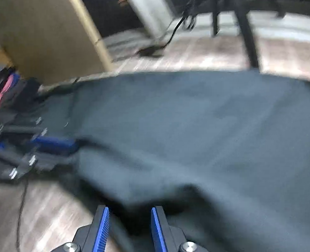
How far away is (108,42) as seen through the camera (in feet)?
1.756

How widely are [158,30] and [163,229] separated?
0.447m

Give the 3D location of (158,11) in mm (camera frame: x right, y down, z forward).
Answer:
(17, -269, 394)

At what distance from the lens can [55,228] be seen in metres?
0.191

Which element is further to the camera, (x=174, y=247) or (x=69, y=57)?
(x=69, y=57)

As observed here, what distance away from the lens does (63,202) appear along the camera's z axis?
0.210 meters

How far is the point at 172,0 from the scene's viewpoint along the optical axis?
1.212 ft

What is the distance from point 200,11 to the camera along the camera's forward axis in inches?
14.00

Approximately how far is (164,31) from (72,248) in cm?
46.5

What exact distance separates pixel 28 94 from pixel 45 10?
0.255 metres

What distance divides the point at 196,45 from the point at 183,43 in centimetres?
3.6

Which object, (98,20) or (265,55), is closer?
(265,55)

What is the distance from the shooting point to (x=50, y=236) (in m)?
0.185

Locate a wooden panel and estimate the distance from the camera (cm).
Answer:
(44, 20), 41.1 cm

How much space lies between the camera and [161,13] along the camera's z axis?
1.299 feet

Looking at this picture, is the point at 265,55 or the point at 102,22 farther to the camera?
the point at 102,22

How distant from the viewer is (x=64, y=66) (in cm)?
51.6

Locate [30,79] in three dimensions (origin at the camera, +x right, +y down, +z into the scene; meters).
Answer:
(-0.366, -0.158, 0.488)
